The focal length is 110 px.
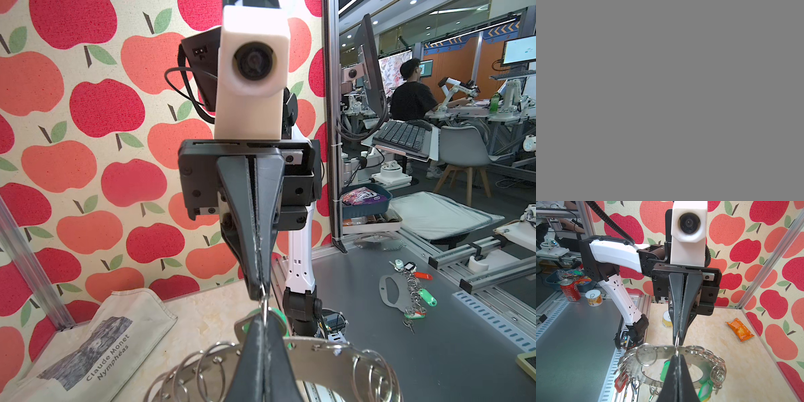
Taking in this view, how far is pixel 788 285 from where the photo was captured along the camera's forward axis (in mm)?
573

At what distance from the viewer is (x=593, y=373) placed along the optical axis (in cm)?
48.3

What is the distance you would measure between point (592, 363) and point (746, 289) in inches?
39.83

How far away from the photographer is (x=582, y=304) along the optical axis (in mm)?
707

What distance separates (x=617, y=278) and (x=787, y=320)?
0.857 metres

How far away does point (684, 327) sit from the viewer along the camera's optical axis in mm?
117

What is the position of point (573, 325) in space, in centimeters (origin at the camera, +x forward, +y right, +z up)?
(61.2, -48.7, -11.4)

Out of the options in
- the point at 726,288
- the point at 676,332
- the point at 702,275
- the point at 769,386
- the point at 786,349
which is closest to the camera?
the point at 676,332

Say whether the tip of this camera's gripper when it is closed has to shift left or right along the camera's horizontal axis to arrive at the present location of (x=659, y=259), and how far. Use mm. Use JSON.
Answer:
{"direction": "left", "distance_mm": 28}

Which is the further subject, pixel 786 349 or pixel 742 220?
pixel 786 349

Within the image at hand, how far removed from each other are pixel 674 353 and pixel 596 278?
0.379 meters

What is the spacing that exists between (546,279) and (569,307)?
23.9cm

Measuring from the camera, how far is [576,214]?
2.031 feet

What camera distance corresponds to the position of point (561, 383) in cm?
45.3

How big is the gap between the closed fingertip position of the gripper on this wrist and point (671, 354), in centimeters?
1.9

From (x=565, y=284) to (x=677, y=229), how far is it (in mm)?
781

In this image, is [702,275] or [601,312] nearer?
[702,275]

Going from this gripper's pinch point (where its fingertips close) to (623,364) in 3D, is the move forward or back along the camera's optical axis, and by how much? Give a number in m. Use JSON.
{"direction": "forward", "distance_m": 0.020}

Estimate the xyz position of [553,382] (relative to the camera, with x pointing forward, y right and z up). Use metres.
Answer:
(0.454, -0.423, -0.275)

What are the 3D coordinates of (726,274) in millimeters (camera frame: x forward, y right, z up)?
(725, 379, 171)

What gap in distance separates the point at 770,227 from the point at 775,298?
376mm

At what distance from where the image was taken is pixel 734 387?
0.496 meters

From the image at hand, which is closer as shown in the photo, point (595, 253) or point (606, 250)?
point (606, 250)

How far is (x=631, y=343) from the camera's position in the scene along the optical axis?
1.867ft

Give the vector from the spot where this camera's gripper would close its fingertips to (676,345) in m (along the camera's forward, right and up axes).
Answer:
(0.014, 0.001, 0.007)

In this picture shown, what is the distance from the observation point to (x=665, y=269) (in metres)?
0.158

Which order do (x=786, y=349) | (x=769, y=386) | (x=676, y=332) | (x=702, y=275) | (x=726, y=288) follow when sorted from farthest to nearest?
1. (x=726, y=288)
2. (x=786, y=349)
3. (x=769, y=386)
4. (x=702, y=275)
5. (x=676, y=332)
